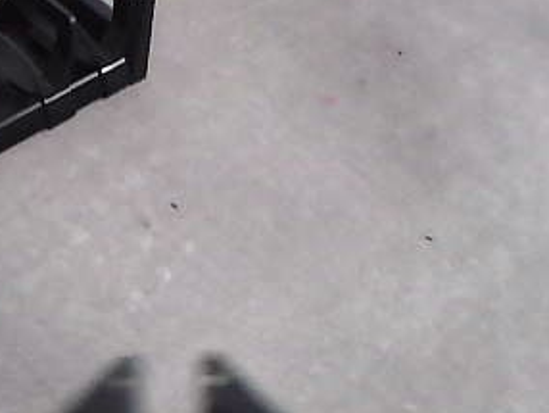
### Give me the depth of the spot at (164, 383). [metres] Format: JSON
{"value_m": 0.466}

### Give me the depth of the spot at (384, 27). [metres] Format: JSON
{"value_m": 0.715}

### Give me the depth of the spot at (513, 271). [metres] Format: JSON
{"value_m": 0.573}

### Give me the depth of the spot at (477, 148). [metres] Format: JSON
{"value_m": 0.642}

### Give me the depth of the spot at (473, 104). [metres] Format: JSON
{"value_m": 0.673}

